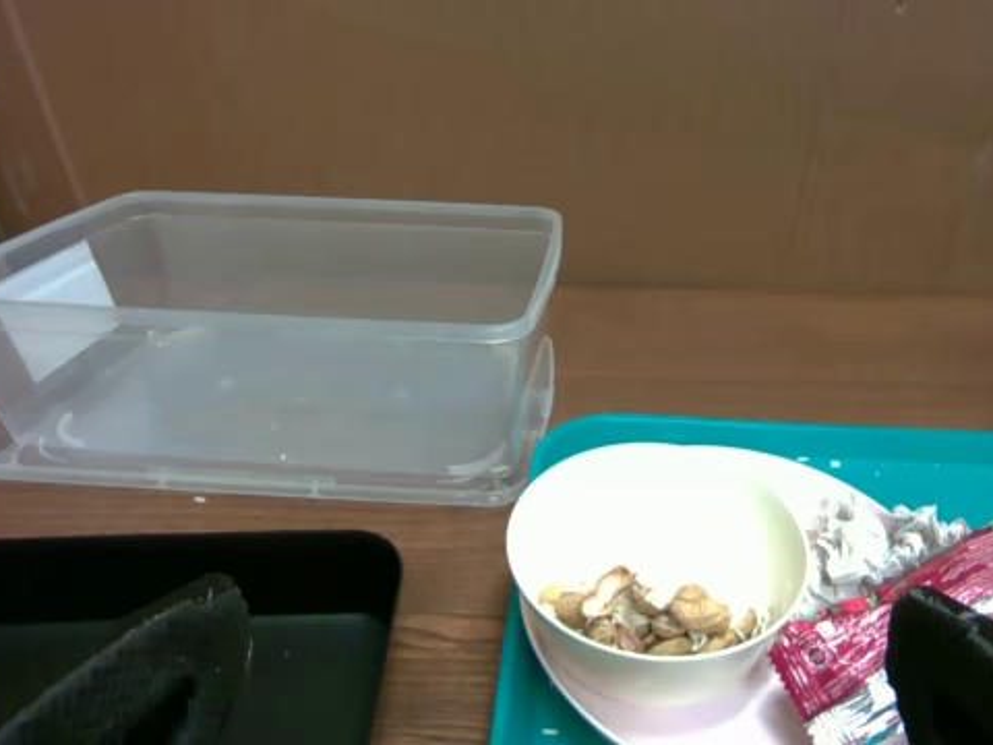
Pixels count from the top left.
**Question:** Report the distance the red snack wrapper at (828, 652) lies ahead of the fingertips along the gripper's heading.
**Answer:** 9.4 cm

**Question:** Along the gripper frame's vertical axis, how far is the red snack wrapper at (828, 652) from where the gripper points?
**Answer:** Down 11.5 cm

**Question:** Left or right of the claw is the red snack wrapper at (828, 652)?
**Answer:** Right

